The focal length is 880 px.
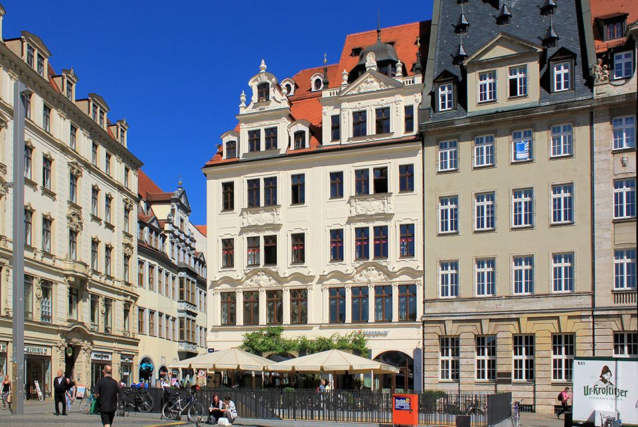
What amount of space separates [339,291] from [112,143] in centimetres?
2306

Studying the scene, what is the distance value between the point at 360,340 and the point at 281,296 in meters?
5.49

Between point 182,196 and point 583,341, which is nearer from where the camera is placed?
point 583,341

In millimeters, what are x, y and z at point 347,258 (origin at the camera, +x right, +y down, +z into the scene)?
(1490, 2338, 45500)

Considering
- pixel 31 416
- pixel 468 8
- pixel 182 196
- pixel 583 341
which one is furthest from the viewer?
pixel 182 196

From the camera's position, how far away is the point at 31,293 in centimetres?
4759

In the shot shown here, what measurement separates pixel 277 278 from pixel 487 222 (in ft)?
38.6

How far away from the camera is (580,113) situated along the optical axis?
40469mm

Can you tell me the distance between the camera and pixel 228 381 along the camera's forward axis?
47188 millimetres

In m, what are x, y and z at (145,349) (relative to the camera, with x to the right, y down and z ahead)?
(-13.00, 10.19, 65.44)

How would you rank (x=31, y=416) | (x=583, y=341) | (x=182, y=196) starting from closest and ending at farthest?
(x=31, y=416), (x=583, y=341), (x=182, y=196)

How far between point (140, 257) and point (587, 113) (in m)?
36.7

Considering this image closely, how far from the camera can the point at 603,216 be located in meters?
39.4

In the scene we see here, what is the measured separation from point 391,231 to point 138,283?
26.6 m

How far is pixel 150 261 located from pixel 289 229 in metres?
23.5

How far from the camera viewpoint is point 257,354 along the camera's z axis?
153 ft

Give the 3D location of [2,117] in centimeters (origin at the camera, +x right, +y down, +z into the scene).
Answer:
(-1634, -494, 4519)

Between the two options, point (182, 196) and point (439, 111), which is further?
point (182, 196)

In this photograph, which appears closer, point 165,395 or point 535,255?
point 165,395

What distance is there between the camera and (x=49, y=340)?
162 feet

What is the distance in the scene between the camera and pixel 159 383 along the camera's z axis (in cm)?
5388

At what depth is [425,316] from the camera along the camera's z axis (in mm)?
42844

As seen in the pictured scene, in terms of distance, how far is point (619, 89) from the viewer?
131 feet
